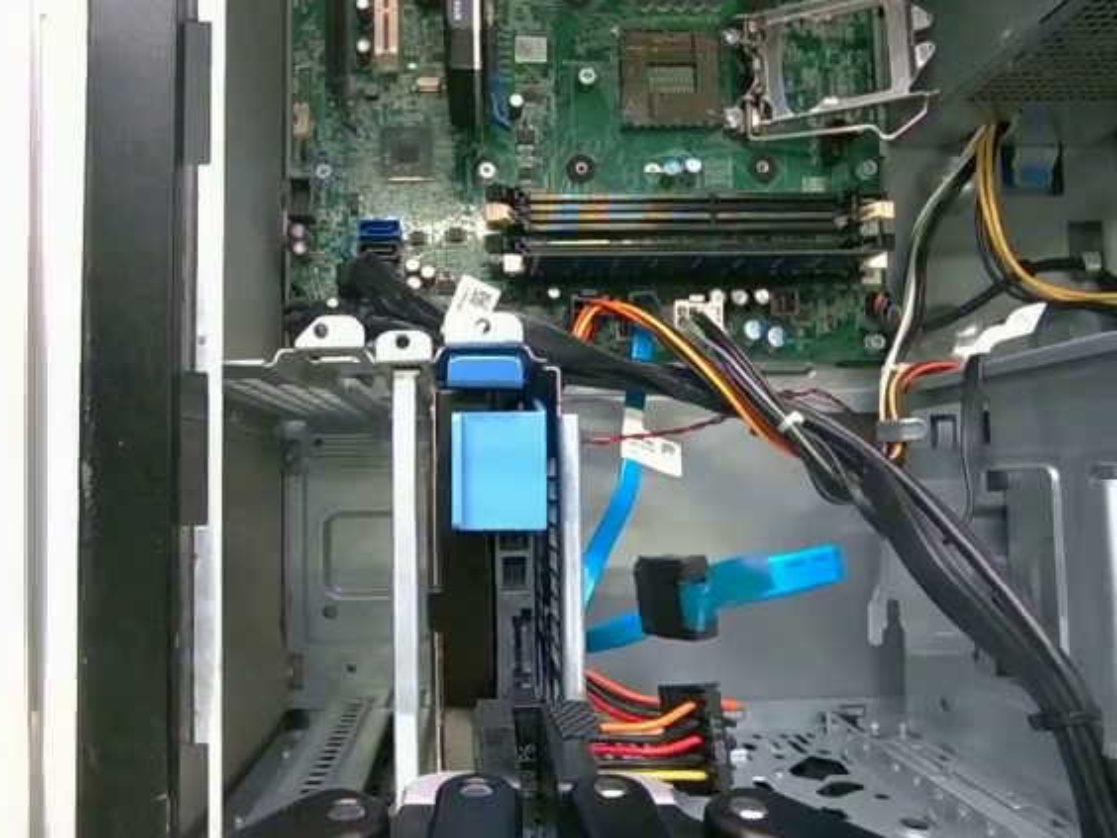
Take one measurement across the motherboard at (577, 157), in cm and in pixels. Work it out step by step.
Actual span: about 24.2 cm
Edge pixels: (292, 157), (880, 157)
Span in pixels = 880 - 292 = 588 px
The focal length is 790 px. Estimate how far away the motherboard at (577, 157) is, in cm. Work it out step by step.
Depth = focal length * actual span / span in pixels = 790 * 24.2 / 588 = 32.5 cm
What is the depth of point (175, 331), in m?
0.16
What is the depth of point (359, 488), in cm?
33.0
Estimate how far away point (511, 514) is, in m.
0.17
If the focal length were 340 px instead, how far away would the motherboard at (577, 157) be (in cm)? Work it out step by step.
Depth = focal length * actual span / span in pixels = 340 * 24.2 / 588 = 14.0 cm
